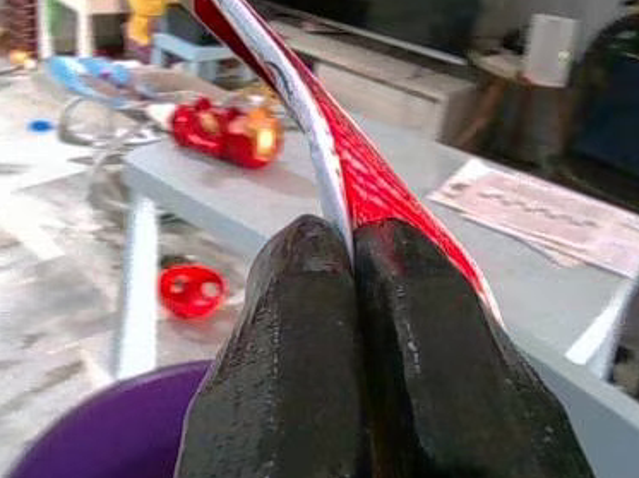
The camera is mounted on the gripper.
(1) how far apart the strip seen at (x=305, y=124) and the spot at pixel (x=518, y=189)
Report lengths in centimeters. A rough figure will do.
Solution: About 110 cm
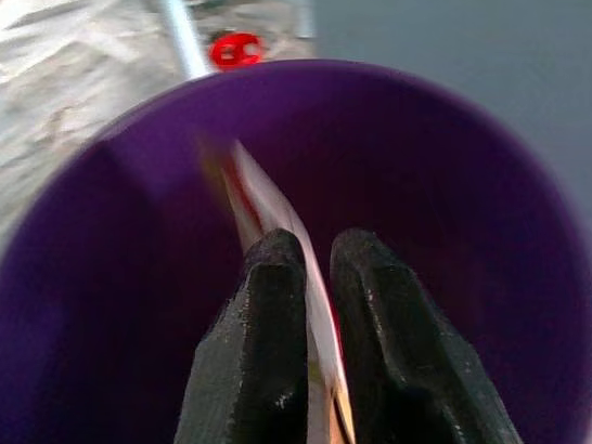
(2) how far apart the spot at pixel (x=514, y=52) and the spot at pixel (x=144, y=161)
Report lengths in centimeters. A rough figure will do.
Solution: About 24 cm
